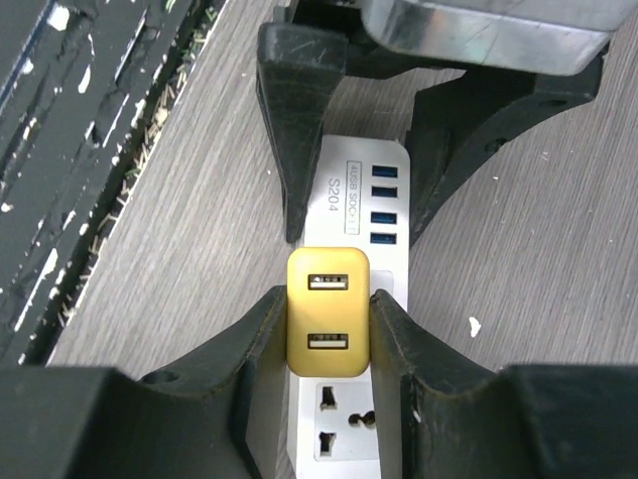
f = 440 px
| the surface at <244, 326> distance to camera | 10.7 centimetres |
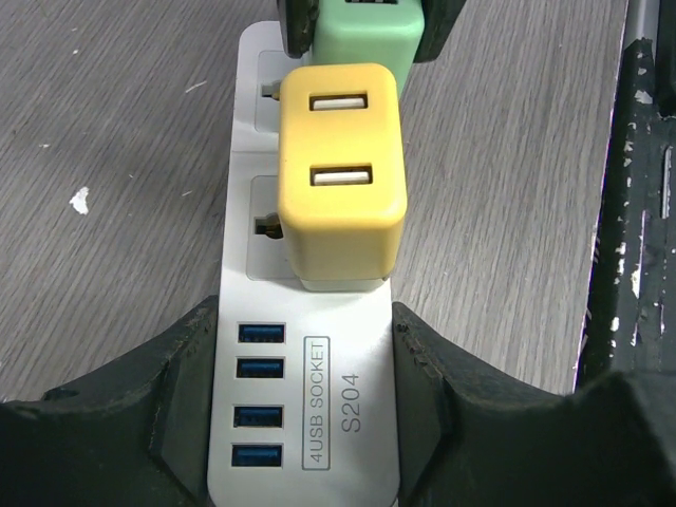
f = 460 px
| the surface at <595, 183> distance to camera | 20.2 centimetres |
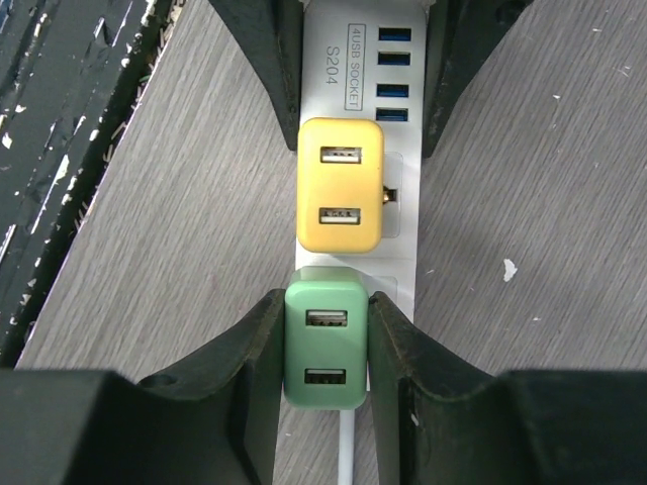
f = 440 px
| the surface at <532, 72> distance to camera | 19.8 centimetres |
